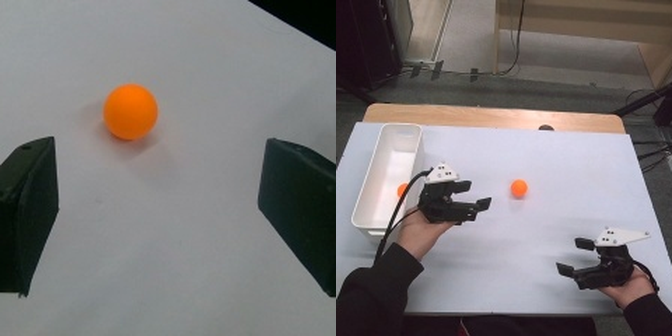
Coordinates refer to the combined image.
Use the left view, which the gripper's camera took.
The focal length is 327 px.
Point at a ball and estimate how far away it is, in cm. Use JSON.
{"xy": [131, 111], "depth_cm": 22.6}
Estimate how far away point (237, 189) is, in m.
0.24
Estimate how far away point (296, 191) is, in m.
0.09
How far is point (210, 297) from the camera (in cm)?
18.7
